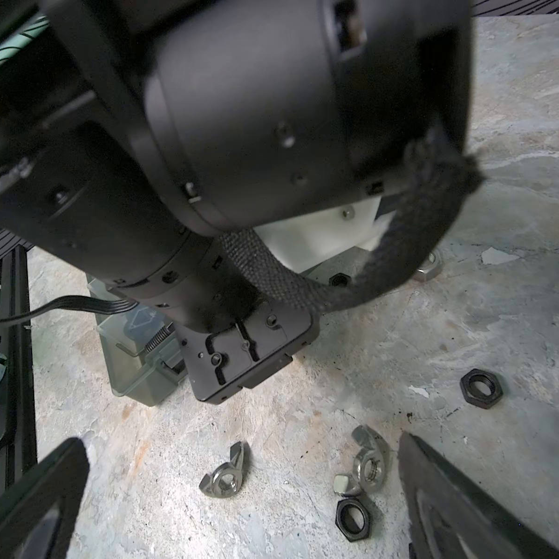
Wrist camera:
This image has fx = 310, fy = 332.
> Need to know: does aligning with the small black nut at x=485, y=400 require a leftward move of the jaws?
no
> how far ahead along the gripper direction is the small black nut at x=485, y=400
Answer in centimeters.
About 6.5 cm along the axis.
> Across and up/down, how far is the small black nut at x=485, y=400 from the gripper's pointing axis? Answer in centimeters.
It's 14.0 cm right and 5.2 cm down in the gripper's frame.
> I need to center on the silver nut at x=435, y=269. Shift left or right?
Looks like right.
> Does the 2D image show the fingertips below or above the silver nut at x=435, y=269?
In the 2D image, the fingertips are below the silver nut at x=435, y=269.
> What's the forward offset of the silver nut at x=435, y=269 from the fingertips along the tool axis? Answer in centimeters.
Around 14.8 cm forward.
